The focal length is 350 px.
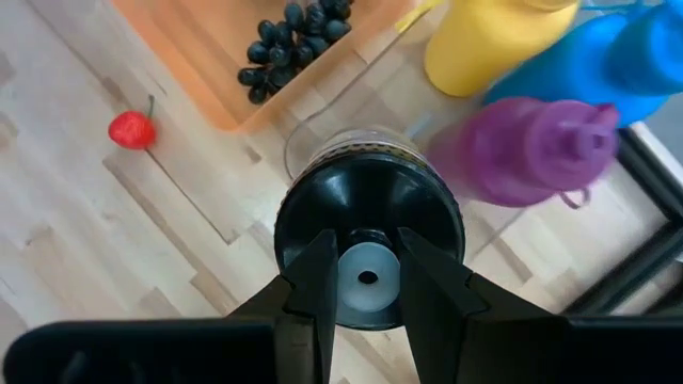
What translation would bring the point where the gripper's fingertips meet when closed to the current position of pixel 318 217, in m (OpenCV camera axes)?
(-0.018, -0.009, 0.012)

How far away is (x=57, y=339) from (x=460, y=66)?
30.2cm

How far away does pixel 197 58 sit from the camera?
35.9 cm

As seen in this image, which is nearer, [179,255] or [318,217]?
[318,217]

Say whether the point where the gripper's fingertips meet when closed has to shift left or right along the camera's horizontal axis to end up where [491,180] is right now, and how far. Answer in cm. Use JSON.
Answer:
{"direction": "right", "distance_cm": 8.3}

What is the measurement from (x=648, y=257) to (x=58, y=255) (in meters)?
0.603

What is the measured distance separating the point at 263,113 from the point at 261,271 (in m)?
0.162

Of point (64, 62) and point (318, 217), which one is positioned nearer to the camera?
point (318, 217)

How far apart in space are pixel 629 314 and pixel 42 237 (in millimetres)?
619

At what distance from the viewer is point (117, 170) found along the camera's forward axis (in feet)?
1.195

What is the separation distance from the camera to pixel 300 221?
123 millimetres

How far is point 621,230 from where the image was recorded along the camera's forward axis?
35.3 centimetres

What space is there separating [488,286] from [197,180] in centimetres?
34.4

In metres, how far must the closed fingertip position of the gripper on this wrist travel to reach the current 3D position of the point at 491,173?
0.136

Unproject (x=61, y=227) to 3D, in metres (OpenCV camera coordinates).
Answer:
(-0.296, 0.039, 0.367)

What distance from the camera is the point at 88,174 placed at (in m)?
0.365

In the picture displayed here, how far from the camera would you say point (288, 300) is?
64 mm

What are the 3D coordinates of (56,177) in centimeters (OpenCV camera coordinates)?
(-30.1, -1.4, 36.6)

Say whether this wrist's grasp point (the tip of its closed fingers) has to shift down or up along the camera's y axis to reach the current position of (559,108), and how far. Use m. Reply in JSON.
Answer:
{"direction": "up", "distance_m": 0.061}

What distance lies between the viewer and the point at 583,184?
173 millimetres

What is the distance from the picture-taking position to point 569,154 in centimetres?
16.8

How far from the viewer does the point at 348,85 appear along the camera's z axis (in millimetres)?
357

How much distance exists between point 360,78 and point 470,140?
16.6 centimetres

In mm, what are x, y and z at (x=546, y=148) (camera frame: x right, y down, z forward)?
(104, -21, 173)
